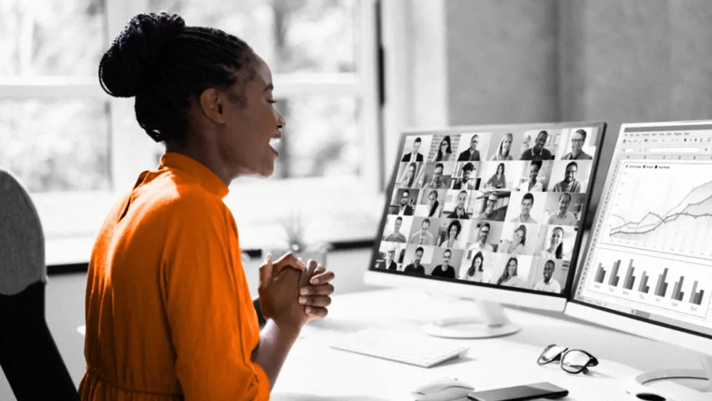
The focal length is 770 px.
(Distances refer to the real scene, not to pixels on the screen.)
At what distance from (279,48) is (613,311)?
64.5 inches

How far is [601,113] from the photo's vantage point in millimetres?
2414

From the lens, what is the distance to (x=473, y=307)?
1865 millimetres

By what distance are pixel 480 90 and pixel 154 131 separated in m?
1.48

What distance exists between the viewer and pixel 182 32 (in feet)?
3.89

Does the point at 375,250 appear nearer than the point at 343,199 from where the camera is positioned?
Yes

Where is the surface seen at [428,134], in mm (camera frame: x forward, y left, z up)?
(1727, -162, 147)

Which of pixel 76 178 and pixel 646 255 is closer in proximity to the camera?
pixel 646 255

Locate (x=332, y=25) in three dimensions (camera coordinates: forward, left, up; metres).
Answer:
(2.68, 0.08, 0.61)

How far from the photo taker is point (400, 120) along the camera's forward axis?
8.70 feet

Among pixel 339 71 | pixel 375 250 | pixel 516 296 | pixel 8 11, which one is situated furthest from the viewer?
pixel 339 71

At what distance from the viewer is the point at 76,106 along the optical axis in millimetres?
2361

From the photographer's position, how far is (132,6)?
233 centimetres

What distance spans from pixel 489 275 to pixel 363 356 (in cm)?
30

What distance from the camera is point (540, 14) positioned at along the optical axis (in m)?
2.53

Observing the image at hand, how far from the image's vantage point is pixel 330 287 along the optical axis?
4.41 ft

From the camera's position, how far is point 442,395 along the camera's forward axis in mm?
1157

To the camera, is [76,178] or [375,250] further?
[76,178]

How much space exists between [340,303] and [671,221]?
992 mm

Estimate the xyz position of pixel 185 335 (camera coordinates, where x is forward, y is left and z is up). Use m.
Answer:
(1.02, 0.22, -0.18)

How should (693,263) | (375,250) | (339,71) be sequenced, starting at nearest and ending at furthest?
(693,263) → (375,250) → (339,71)

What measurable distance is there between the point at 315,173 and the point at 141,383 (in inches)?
65.5

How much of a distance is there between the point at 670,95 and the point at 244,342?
167 cm
